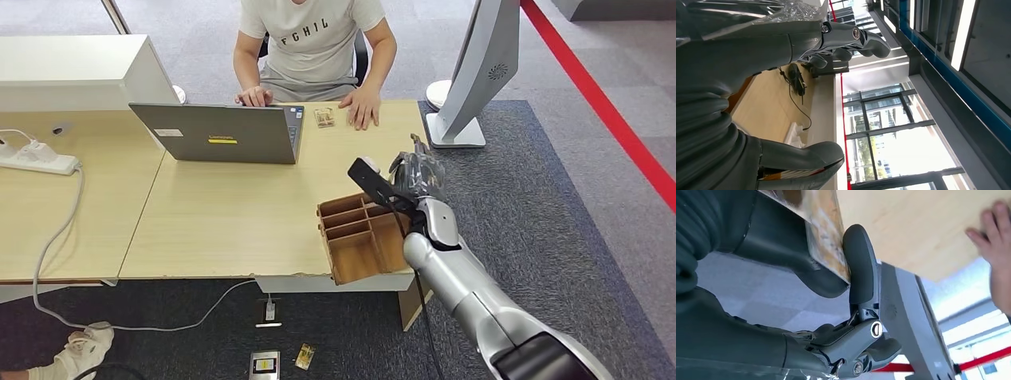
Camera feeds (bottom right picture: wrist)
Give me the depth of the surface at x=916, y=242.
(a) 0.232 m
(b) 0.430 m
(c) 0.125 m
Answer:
(b)
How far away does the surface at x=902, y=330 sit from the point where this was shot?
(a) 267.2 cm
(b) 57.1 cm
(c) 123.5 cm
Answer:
(c)
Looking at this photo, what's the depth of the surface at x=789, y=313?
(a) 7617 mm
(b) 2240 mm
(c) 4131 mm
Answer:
(b)
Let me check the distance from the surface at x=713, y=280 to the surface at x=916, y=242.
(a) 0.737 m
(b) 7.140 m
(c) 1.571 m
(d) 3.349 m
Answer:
(c)
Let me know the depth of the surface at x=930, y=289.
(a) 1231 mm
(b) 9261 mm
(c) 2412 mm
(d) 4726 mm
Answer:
(c)
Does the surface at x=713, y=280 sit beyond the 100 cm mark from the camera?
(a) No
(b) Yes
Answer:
(b)
